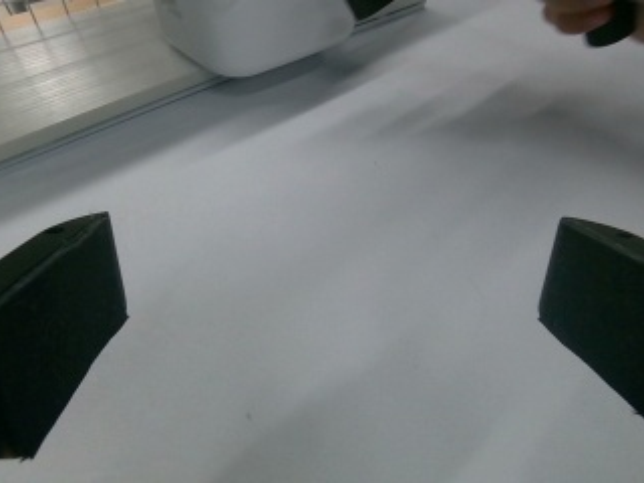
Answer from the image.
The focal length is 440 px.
What's the distance to point [280, 190] from the camera position? Use cm. Just the number.
=> 22.8
What depth does the camera see point [604, 421] at? Use cm. Just the number.
=> 15.3
What's the camera depth reading for point [568, 151]? Use cm. Just the number.
=> 25.9
Could you estimate how much farther point [268, 45] is from the camera than point [230, 377]? Use cm. Just the number.
=> 11.1
Is point [129, 395] in excess of 10 cm from the lens? Return a boolean.
=> True
Checking: how far is point [407, 443] from my camera right now? Use cm. Just the number.
=> 14.5
Checking: how far is point [268, 45] from point [604, 421]? Use cm. Just the number.
=> 25.4
Quick check: how far is point [407, 443] from point [129, 395]? Use cm. Just the number.
=> 9.8
